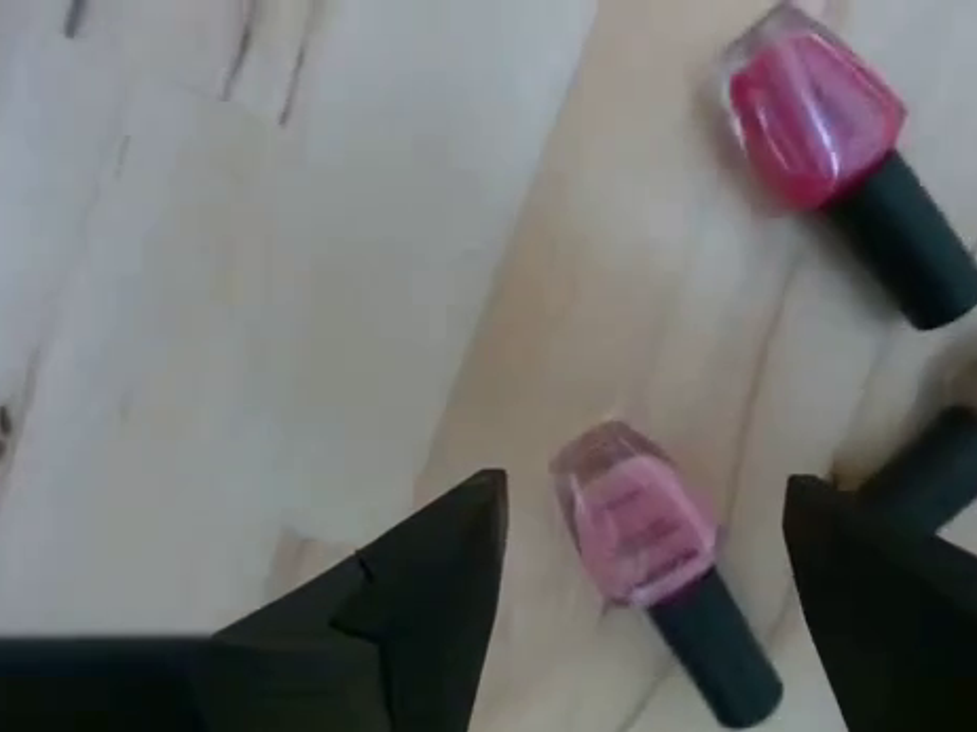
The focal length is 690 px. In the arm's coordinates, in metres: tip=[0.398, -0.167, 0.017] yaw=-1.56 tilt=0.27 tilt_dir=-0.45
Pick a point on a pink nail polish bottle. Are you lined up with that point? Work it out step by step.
Pink nail polish bottle: pixel (639, 521)
Going straight down, the gripper lands at: (620, 466)
Gap right in the picture ≈ 0.003 m
Gap up in the picture ≈ -0.010 m
Picture right, in the arm's axes = (cos(yaw), sin(yaw)) = (cos(-1.56), sin(-1.56)) = (0.011, -1.000)
Picture up, in the arm's axes = (-sin(yaw), cos(yaw)) = (1.000, 0.011)
Move = gap right × picture right + gap up × picture up = 0.003 × (0.011, -1.000) + (-0.010) × (1.000, 0.011) = (-0.010, -0.003) m
Goal = tip + move = (0.398, -0.167) + (-0.010, -0.003) = (0.388, -0.170) m
Length of the move = √((-0.010)² + (-0.003)²) = 0.010 m
Lined up (within 0.02 m)? 0.010 < 0.02, so yes
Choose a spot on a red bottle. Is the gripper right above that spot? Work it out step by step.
Red bottle: pixel (815, 108)
Going straight down, the gripper lands at: (620, 466)
Gap right in the picture ≈ 0.033 m
Gap up in the picture ≈ 0.065 m
Picture right, in the arm's axes = (cos(yaw), sin(yaw)) = (cos(-1.56), sin(-1.56)) = (0.011, -1.000)
Picture up, in the arm's axes = (-sin(yaw), cos(yaw)) = (1.000, 0.011)
Move = gap right × picture right + gap up × picture up = 0.033 × (0.011, -1.000) + 0.065 × (1.000, 0.011) = (0.065, -0.032) m
Goal = tip + move = (0.398, -0.167) + (0.065, -0.032) = (0.463, -0.199) m
Length of the move = √(0.065² + (-0.032)²) = 0.072 m
Lined up (within 0.02 m)? 0.072 ≥ 0.02, so no
